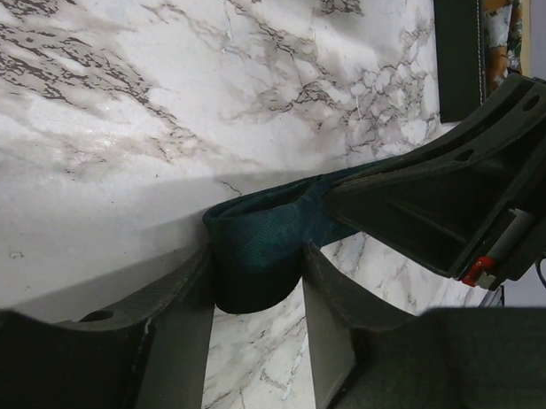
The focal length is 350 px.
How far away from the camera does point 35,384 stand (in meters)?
0.04

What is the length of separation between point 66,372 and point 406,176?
16.9 cm

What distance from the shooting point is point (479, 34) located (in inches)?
14.80

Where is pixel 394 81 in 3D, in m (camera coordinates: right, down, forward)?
(0.112, -0.113, 0.316)

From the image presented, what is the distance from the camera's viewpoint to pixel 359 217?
20.0 cm

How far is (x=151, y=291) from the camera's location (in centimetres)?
9.2

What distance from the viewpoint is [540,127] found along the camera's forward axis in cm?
14.4

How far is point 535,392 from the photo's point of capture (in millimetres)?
30

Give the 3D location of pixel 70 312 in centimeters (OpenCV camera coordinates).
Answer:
(-6.7, 3.6, 11.4)

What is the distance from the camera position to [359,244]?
265mm

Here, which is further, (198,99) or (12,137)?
(198,99)

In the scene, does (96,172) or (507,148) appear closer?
(96,172)

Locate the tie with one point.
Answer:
(255, 243)

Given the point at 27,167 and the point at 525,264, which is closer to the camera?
the point at 27,167

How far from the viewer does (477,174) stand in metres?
0.17

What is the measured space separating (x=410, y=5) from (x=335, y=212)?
270 mm
